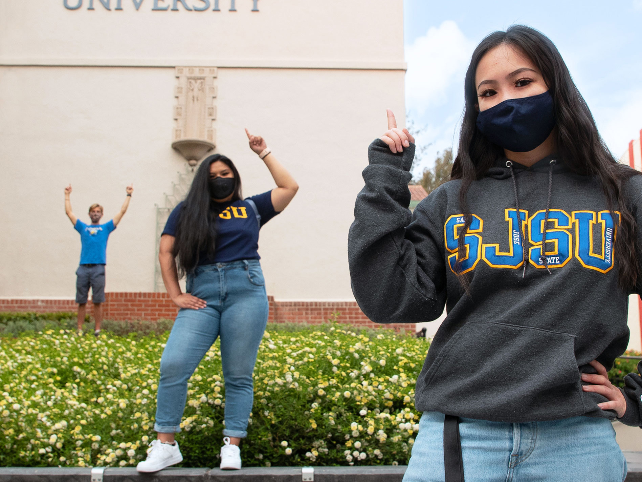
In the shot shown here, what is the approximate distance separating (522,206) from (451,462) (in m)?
0.62

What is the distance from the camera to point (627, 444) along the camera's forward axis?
9716 millimetres

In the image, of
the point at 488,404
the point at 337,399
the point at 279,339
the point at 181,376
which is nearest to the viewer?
the point at 488,404

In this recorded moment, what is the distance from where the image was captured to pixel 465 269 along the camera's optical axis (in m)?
1.73

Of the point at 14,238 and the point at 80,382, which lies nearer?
the point at 80,382

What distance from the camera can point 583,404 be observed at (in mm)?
1601

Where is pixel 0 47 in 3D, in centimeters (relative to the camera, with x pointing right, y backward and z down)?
(-612, -1405, -370)

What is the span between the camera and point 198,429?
445 cm

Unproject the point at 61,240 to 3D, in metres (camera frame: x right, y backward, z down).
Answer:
(-4.79, -13.59, -0.01)

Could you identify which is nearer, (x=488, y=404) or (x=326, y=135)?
(x=488, y=404)

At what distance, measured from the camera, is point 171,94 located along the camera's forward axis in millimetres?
14149

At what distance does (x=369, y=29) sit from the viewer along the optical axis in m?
14.4

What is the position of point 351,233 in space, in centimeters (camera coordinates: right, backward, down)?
(7, -172, -2)

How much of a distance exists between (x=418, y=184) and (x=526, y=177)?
1031 inches

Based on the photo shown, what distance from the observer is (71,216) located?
9436mm

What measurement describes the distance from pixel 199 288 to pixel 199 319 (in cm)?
19

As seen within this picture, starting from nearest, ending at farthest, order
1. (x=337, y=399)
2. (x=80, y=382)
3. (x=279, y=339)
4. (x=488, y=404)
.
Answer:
(x=488, y=404), (x=337, y=399), (x=80, y=382), (x=279, y=339)

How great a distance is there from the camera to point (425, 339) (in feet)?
27.9

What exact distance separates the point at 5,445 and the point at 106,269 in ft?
30.3

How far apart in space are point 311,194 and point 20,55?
20.3 ft

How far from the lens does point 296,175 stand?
13.8m

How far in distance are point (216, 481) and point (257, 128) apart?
34.9ft

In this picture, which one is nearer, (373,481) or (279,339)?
(373,481)
